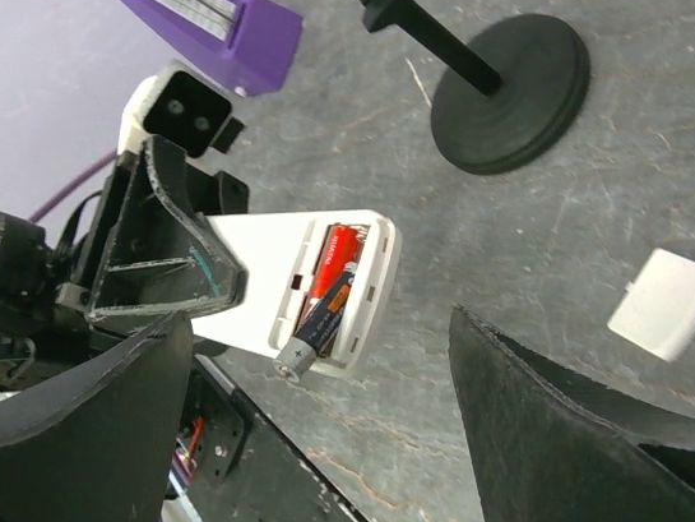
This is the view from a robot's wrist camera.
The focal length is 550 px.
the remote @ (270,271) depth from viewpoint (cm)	20
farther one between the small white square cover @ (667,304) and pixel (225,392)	pixel (225,392)
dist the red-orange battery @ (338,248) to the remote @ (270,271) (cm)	3
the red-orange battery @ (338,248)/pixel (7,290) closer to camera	red-orange battery @ (338,248)
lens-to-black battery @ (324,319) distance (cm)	17
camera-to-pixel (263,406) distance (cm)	48
